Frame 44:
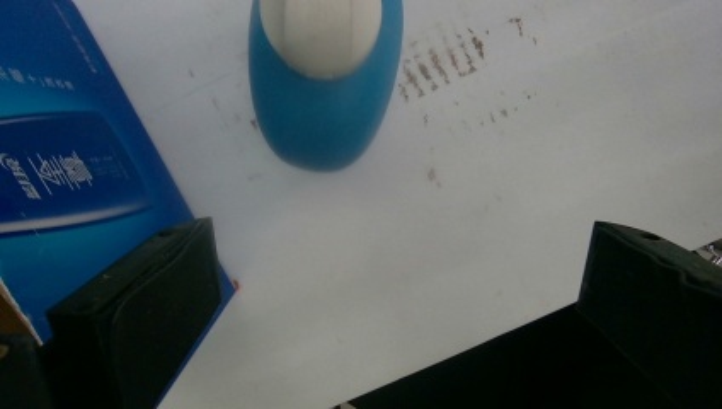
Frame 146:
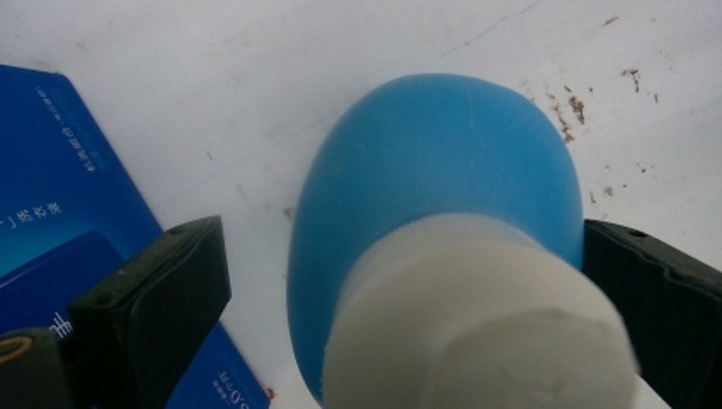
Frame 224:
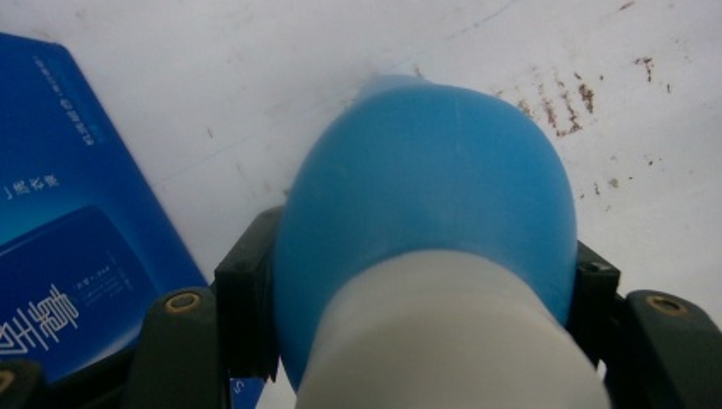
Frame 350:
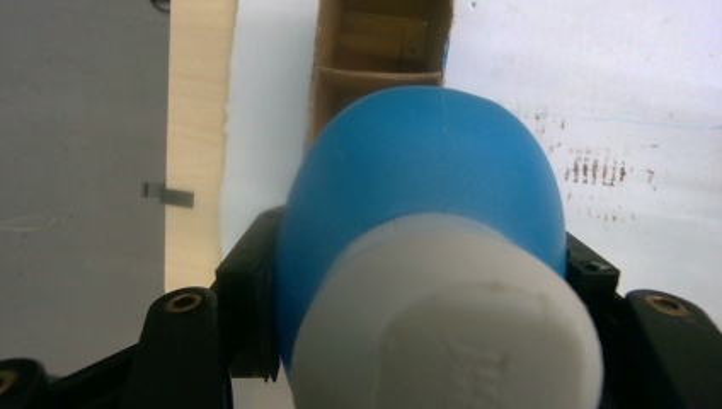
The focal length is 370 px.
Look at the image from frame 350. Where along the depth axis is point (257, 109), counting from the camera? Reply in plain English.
Point (257, 109) sits about 0.453 m away.

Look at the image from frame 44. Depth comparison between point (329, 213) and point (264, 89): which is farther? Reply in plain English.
My answer is point (329, 213).

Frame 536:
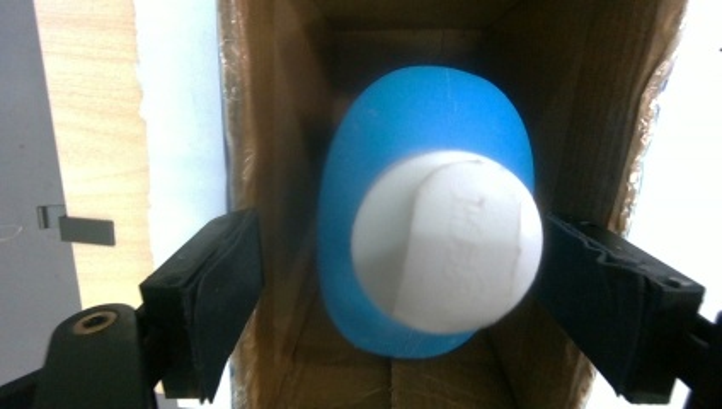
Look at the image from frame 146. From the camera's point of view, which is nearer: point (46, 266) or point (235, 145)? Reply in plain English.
It looks like point (46, 266) is nearer.

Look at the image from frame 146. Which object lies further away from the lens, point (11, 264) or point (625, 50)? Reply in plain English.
Point (625, 50) is the more distant one.

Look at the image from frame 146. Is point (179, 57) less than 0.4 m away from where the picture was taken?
Yes

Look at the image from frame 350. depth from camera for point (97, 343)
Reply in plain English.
The camera is 1.202 m from point (97, 343).

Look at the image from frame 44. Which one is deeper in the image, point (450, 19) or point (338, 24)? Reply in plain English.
Point (450, 19), it's more distant.

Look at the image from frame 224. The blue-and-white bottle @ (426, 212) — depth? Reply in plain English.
I'd estimate 0.069 m.

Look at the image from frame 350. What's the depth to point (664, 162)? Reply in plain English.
I'd say 0.440 m.

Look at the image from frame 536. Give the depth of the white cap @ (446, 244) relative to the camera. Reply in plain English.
Looks like 0.059 m.

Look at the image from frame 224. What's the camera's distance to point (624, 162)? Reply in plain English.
It's about 0.216 m away.

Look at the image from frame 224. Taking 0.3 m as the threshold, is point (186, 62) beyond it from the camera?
No

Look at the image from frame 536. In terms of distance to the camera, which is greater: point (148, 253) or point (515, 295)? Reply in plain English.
Point (148, 253) is further away.

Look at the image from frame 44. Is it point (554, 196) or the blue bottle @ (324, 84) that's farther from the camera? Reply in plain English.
Point (554, 196) is deeper.

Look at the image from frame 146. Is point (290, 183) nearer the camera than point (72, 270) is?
No

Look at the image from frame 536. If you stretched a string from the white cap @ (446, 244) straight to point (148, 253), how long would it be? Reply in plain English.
About 0.303 m apart.

